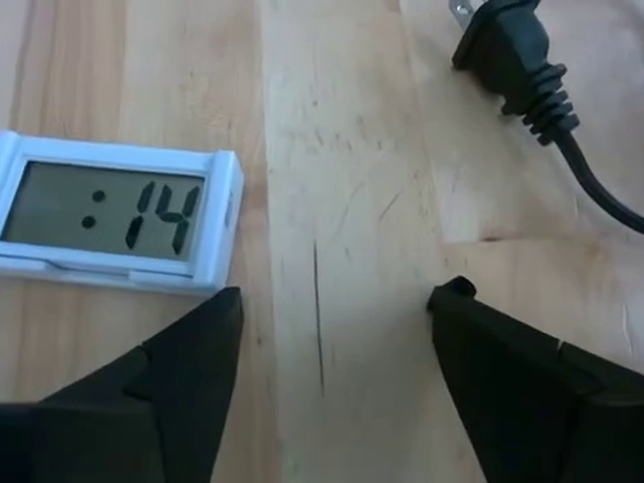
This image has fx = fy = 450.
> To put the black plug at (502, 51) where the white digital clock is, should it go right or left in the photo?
left
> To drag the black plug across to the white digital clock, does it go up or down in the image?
down
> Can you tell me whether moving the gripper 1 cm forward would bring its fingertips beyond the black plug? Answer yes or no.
no
